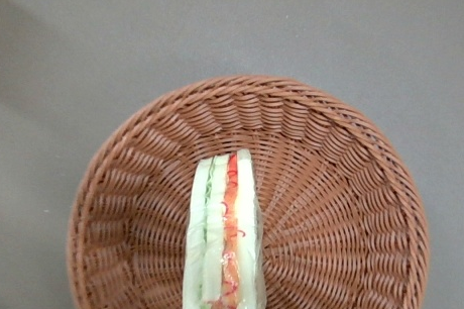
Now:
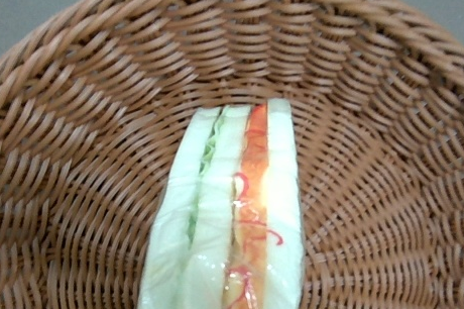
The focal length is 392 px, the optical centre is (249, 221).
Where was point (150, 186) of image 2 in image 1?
[183, 203]
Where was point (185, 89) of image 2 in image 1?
[194, 143]
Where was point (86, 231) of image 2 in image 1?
[150, 233]
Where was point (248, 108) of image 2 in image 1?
[228, 157]
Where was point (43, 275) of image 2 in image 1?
[130, 261]
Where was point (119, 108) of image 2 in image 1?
[159, 160]
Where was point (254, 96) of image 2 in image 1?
[235, 141]
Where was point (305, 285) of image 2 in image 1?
[279, 249]
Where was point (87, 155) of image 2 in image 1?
[145, 189]
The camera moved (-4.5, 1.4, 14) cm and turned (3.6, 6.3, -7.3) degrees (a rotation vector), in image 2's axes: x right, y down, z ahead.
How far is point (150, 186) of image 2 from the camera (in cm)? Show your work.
Same point in image 1: (183, 203)
Lens distortion: small
With the camera's turn undone = (183, 203) rotated by (-3.6, -6.3, 7.3) degrees = (139, 216)
Parallax in y = 216 − 186 = 30 px
Pixels from centre = 216 − 221 = -5 px
Depth = (focal length × move down − pixels from centre × move ahead) ÷ parallax = (392 × 1.4 − (-5) × 14) ÷ 30 = (548.8 − (-70)) ÷ 30 = 618.8 ÷ 30 = 20.6 cm
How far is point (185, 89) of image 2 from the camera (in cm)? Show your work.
Same point in image 1: (194, 143)
Lens distortion: small
With the camera's turn undone = (194, 143) rotated by (-3.6, -6.3, 7.3) degrees = (159, 158)
Parallax in y = 158 − 89 = 69 px
Pixels from centre = 158 − 221 = -63 px
Depth = (focal length × move down − pixels from centre × move ahead) ÷ parallax = (392 × 1.4 − (-63) × 14) ÷ 69 = (548.8 − (-882)) ÷ 69 = 1430.8 ÷ 69 = 20.7 cm
